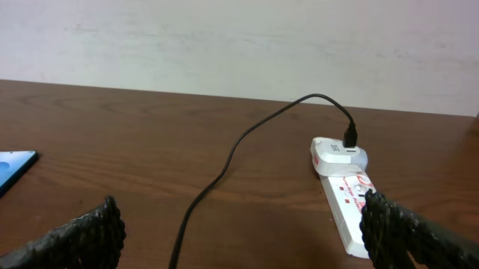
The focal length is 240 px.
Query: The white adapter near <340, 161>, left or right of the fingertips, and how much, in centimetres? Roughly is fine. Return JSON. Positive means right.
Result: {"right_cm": 14}
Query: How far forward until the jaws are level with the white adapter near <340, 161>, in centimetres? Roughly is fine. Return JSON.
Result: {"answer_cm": 21}
